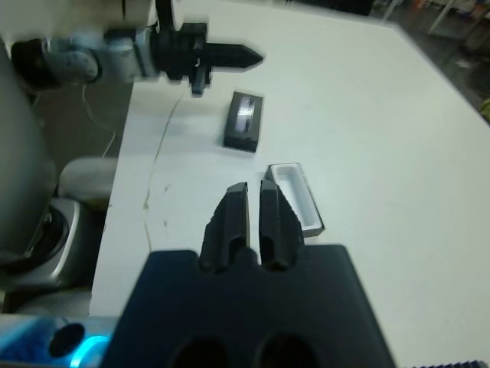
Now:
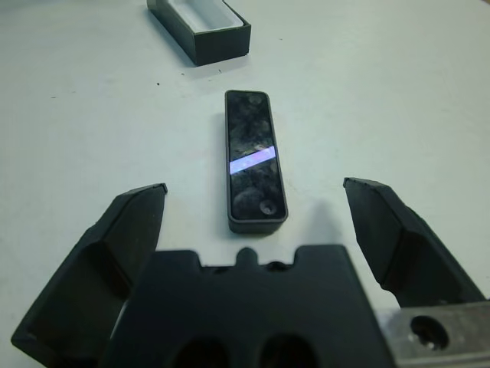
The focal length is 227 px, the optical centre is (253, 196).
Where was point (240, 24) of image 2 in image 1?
[318, 225]
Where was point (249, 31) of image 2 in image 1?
[322, 230]
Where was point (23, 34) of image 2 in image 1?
[189, 183]
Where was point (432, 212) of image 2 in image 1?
out of view
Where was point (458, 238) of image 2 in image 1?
out of view
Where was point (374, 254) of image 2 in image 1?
out of view
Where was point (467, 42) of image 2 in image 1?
out of view
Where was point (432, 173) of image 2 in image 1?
out of view
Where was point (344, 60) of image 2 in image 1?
[381, 260]
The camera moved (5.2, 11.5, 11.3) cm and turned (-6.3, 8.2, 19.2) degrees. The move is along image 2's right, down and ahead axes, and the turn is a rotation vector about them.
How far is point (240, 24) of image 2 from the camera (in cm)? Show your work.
Match in image 1: (318, 225)
Lens distortion: small
Corrected for the turn = (318, 225) rotated by (6.3, -8.2, -19.2) degrees = (286, 183)
Shift in y = 183 − 24 = 159 px
Pixels from centre = 183 − 196 = -13 px
Depth = (focal length × move down − pixels from centre × move ahead) / shift = (227 × 11.5 − (-13) × 11.3) / 159 = (2610.5 − (-146.9)) / 159 = 2757.4 / 159 = 17.3 cm
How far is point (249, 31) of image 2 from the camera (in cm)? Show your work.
Match in image 1: (322, 230)
Lens distortion: small
Corrected for the turn = (322, 230) rotated by (6.3, -8.2, -19.2) degrees = (291, 186)
Shift in y = 186 − 31 = 155 px
Pixels from centre = 186 − 196 = -10 px
Depth = (focal length × move down − pixels from centre × move ahead) / shift = (227 × 11.5 − (-10) × 11.3) / 155 = (2610.5 − (-113)) / 155 = 2723.5 / 155 = 17.6 cm
